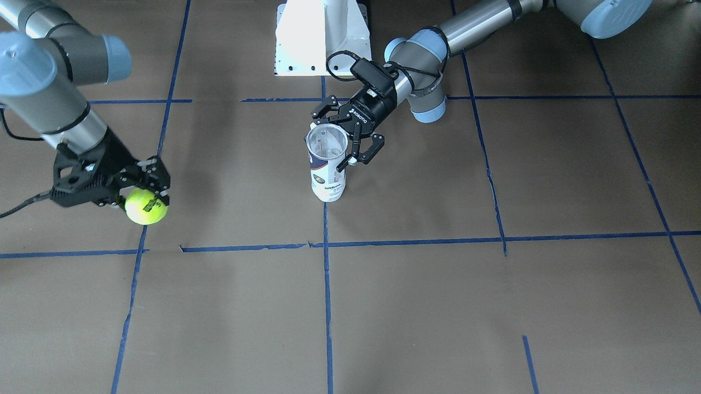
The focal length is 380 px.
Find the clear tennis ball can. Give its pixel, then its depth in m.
(327, 144), 0.772 m
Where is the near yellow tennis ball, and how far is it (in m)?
(142, 206), 0.660 m
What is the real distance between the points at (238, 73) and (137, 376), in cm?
74.6
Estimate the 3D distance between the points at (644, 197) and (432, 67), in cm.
63.8
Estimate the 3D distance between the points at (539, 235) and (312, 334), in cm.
55.5
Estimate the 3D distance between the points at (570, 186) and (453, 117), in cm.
33.2
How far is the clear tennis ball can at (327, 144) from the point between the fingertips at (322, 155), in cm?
6.2
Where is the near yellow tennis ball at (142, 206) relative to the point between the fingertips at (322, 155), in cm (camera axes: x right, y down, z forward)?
-30.9, 9.6, -5.9
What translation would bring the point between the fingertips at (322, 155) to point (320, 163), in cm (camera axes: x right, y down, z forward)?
-0.3, 1.6, -1.1
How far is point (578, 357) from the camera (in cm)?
76.1
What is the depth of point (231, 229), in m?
0.842
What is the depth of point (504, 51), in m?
1.090
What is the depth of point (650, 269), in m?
0.846
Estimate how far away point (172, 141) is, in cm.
92.5
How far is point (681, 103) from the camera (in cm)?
104.9
